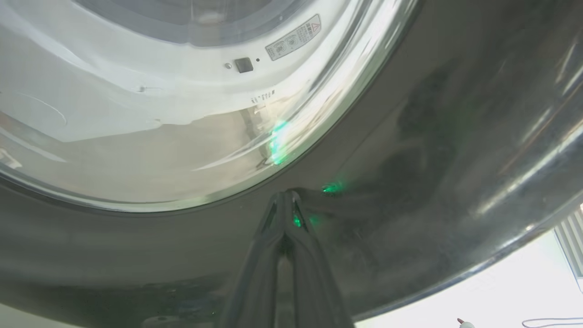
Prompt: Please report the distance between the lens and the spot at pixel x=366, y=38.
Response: Approximately 248mm.

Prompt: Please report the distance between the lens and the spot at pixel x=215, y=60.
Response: Approximately 289mm.

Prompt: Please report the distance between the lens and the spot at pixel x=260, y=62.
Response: Approximately 295mm.

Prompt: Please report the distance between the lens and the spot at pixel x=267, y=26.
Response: Approximately 250mm.

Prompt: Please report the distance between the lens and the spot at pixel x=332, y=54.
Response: Approximately 276mm.

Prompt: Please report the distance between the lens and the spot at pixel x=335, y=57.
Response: Approximately 277mm.

